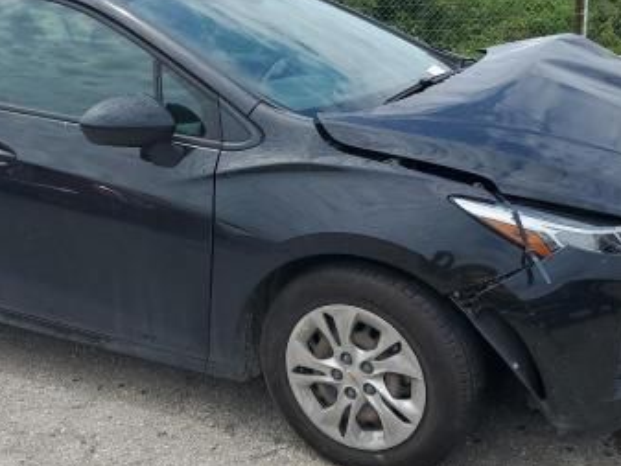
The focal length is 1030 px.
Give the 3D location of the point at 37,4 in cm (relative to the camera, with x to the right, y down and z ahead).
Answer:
(-101, -85, 373)

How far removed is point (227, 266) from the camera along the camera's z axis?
10.8 feet

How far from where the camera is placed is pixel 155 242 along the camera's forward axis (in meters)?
3.40

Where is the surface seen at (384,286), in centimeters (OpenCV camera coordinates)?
(21, 16, 307)

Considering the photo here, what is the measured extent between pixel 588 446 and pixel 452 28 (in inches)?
450

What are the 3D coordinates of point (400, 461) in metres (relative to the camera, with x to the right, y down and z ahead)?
(0.27, 0.69, 3.19)

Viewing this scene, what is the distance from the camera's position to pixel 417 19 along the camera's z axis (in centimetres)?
1426

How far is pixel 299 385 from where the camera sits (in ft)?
10.8

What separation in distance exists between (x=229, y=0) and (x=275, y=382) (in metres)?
1.53

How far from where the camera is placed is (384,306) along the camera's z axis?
3.07 meters

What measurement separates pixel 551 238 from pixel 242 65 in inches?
47.4

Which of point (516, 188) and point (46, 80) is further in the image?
point (46, 80)

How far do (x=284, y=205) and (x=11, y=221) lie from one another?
3.62 ft

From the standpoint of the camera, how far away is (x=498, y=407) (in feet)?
12.1

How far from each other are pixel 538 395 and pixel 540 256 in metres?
0.42

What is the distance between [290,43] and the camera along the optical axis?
3801 mm

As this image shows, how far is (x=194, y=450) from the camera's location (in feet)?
11.3

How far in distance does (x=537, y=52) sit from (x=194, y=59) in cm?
145

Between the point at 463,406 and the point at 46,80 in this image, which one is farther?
the point at 46,80

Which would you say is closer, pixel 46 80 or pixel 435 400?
pixel 435 400

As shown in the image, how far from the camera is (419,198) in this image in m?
3.04
